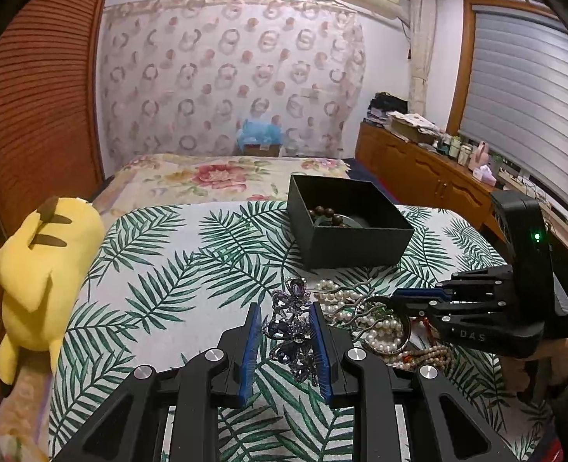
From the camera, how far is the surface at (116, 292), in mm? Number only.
196
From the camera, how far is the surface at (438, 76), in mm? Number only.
1475
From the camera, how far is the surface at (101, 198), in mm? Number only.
781
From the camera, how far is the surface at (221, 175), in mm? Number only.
1138
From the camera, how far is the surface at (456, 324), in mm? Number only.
124
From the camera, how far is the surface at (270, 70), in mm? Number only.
1695
